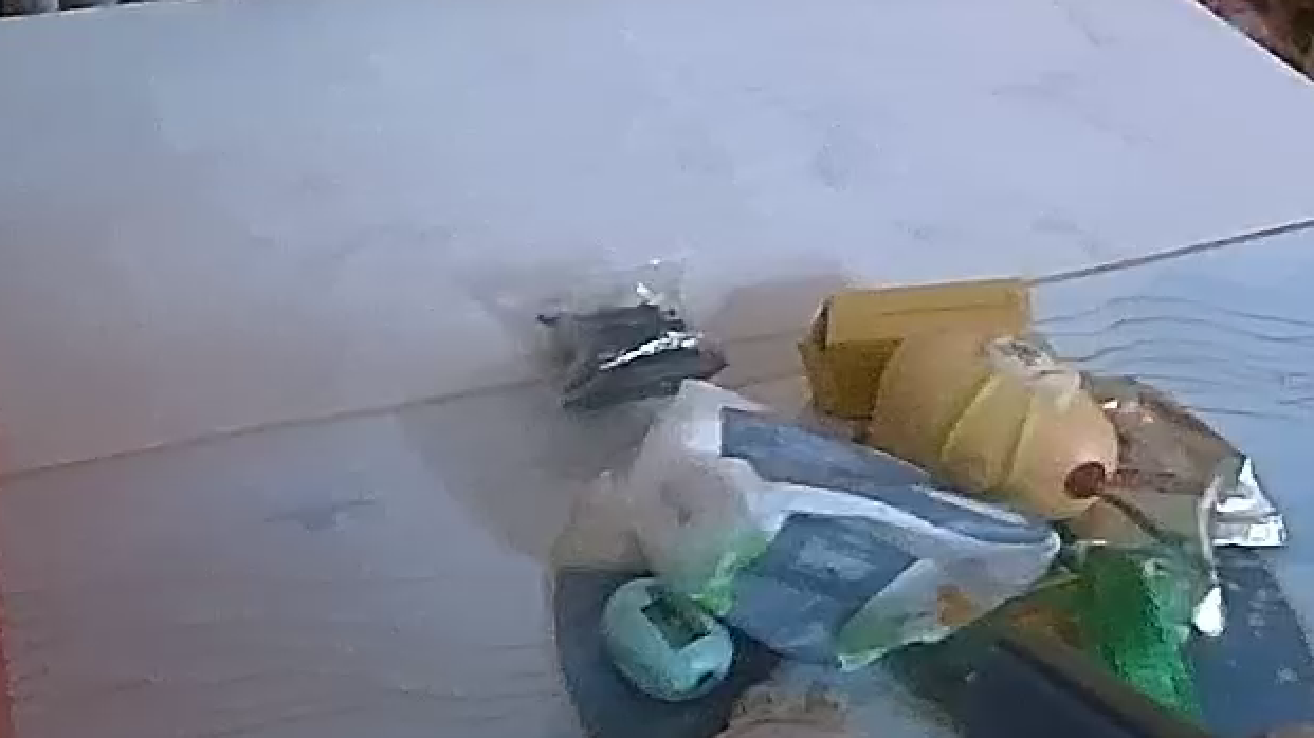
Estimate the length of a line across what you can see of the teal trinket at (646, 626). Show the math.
True size: about 3.9 cm
Opposite edges: (612, 591), (710, 690)
Apparent size = sqrt((710 - 612)^2 + (690 - 591)^2) = 139 px
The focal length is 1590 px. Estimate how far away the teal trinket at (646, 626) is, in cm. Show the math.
Distance from the camera = focal length * true size / apparent size = 1590 * 3.9 / 139 = 44.6 cm
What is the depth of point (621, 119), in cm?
68.6
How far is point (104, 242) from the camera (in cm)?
58.4
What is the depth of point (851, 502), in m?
0.398
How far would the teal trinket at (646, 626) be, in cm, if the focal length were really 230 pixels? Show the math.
Distance from the camera = focal length * true size / apparent size = 230 * 3.9 / 139 = 6.5 cm
